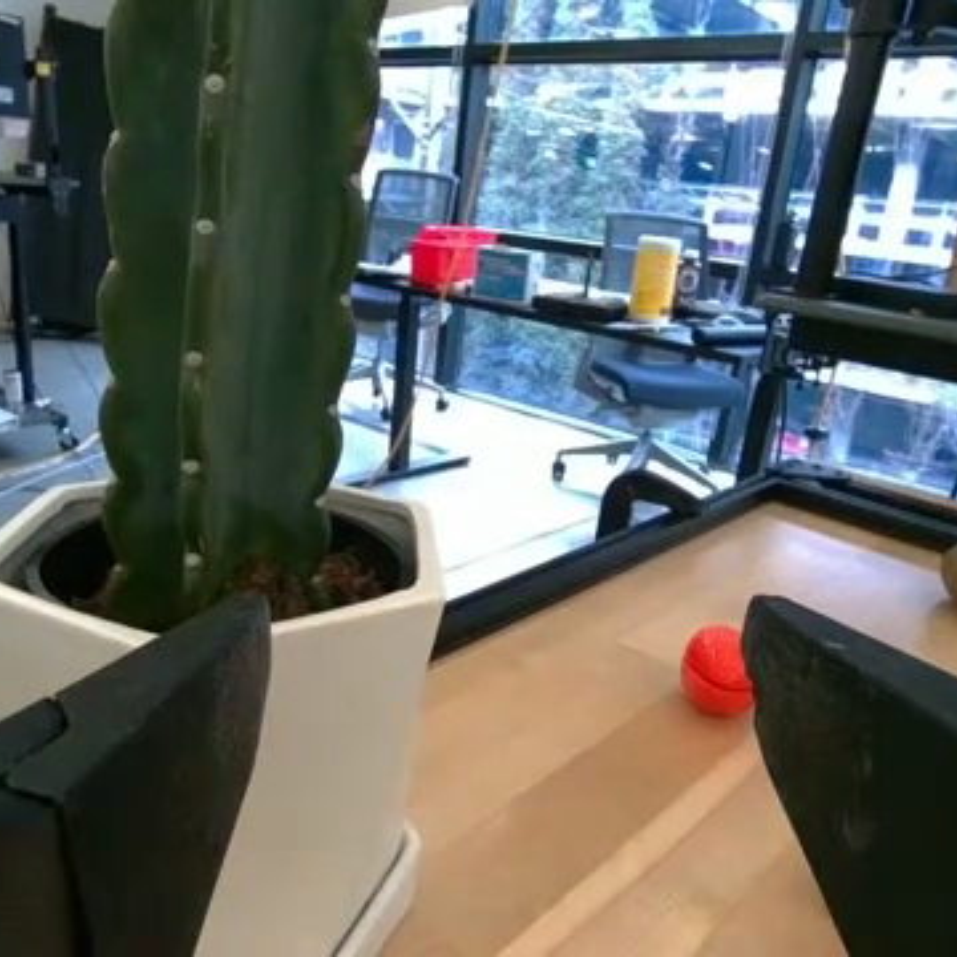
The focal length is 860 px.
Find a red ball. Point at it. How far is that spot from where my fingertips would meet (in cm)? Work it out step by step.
Where the fingertips would meet: at (513, 637), depth ≈ 11.0 cm
Red ball: at (716, 673), depth ≈ 43.0 cm
Forward = object depth - fingertip depth = 43.0 - 11.0 = 32.0 cm
Right of the fingertips ≈ 13.2 cm
Down from the fingertips ≈ 7.5 cm
Total distance = √(forward² + right² + down²) = √(32.0² + 13.2² + 7.5²) = 35.4 cm
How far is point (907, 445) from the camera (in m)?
2.98
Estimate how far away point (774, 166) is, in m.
3.35
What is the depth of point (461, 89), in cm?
400.5
